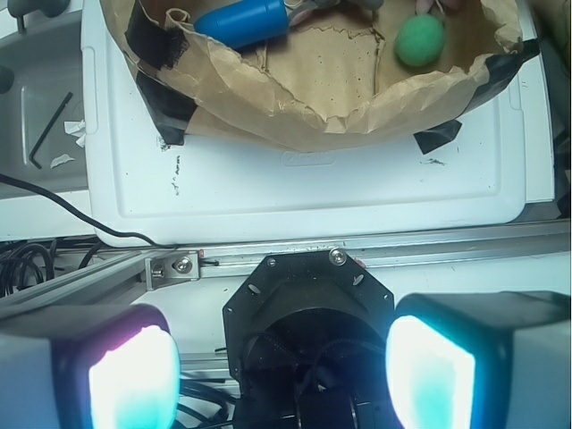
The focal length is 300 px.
Question: For my depth test, please say which of the spot at pixel (342, 133) and the spot at pixel (381, 200) is the farther object.
A. the spot at pixel (381, 200)
B. the spot at pixel (342, 133)
Answer: A.

Question: Of the two, the spot at pixel (101, 199) and the spot at pixel (288, 112), which one is farther back?
A. the spot at pixel (101, 199)
B. the spot at pixel (288, 112)
Answer: A.

Question: If I'm looking through this camera, how far away is the spot at pixel (238, 71)?
A. 0.065 metres
B. 0.105 metres
C. 0.040 metres
D. 0.172 metres
Answer: D.

Question: What's the distance to the spot at pixel (303, 48) from the camera position?
A. 0.160 metres
B. 0.280 metres
Answer: B.

